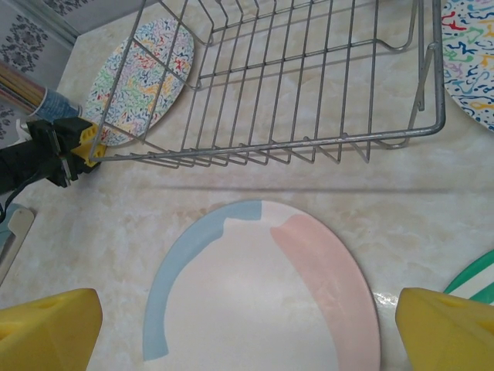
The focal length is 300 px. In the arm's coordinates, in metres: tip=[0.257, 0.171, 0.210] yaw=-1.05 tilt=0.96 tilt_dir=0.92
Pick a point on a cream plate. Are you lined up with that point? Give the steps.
Cream plate: pixel (255, 294)
Spot straight below the gripper: (363, 312)
Error right in the image ≈ -0.101 m
Error up in the image ≈ 0.020 m
Image right, in the arm's axes = (cos(yaw), sin(yaw)) = (cos(-1.05), sin(-1.05)) = (0.498, -0.867)
Image up, in the arm's axes = (-sin(yaw), cos(yaw)) = (0.867, 0.498)
Move = error right * image right + error up * image up = -0.101 * (0.498, -0.867) + 0.020 * (0.867, 0.498) = (-0.033, 0.098) m
New position = tip + move = (0.257, 0.171) + (-0.033, 0.098) = (0.224, 0.269) m
Length of the move = sqrt((-0.033)^2 + 0.098^2) = 0.103 m
Lined up (within 0.02 m)? 0.103 >= 0.02, so no
